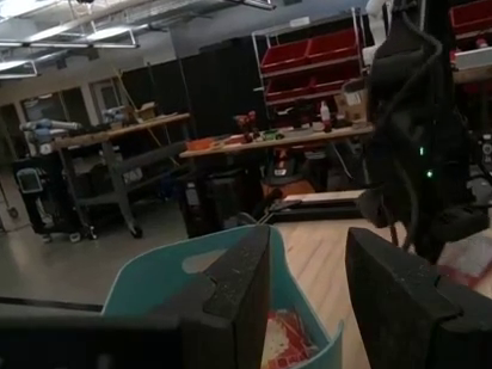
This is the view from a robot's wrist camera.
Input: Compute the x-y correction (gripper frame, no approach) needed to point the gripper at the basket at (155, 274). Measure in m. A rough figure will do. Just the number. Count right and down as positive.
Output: -0.16, 0.20
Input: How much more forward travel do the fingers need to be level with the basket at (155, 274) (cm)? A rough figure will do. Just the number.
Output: 29
